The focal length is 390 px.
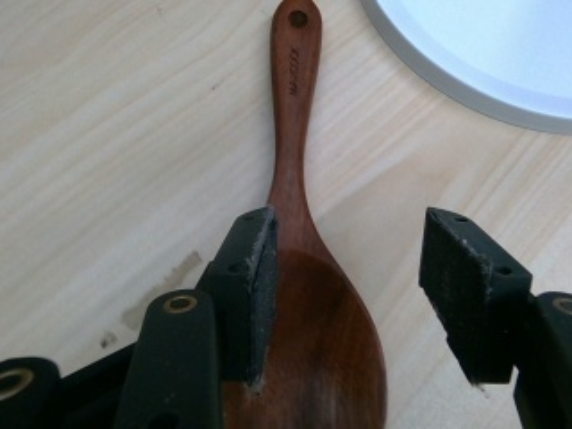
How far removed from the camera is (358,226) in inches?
6.51

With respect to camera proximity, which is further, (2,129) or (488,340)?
(2,129)

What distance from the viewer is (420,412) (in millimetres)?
146

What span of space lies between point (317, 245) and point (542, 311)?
9.3cm

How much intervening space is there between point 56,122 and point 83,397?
156 mm

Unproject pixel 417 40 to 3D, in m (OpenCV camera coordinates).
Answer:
(0.061, -0.081, 0.175)

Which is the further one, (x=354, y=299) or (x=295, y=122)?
(x=295, y=122)

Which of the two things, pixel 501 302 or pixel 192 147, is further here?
pixel 192 147

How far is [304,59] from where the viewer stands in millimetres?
175

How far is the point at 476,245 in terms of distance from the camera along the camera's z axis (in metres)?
0.08

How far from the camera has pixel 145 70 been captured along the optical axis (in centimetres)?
18.9

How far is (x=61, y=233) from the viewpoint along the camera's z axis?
0.17 m

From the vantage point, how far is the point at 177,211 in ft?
0.56

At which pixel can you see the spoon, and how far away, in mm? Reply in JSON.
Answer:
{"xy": [292, 134], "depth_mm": 167}

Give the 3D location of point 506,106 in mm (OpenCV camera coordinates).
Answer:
(99, -49, 167)

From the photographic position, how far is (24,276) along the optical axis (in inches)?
6.52

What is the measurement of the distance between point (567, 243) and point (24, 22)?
27.5cm

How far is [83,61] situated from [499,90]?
0.19 metres
